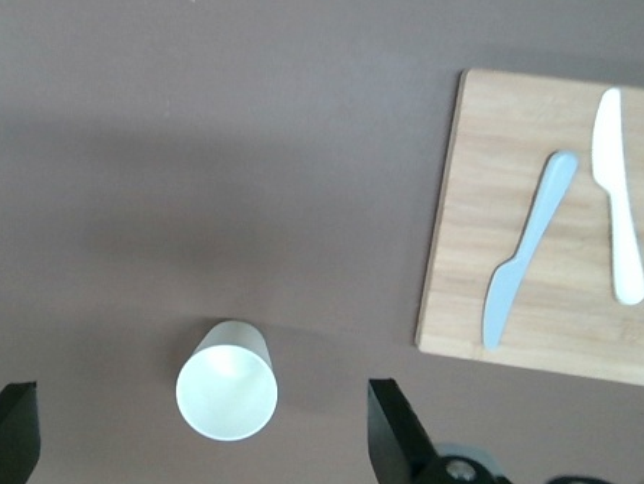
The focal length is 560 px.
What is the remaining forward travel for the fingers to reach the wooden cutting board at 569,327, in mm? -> 288 mm
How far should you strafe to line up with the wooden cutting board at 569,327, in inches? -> Right: 11.4 in
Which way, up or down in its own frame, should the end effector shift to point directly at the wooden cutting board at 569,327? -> Down
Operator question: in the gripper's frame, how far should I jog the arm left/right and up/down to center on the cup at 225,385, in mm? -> Right: 1 mm; down: 149 mm
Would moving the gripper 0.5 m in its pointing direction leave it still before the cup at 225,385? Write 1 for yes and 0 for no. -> 0
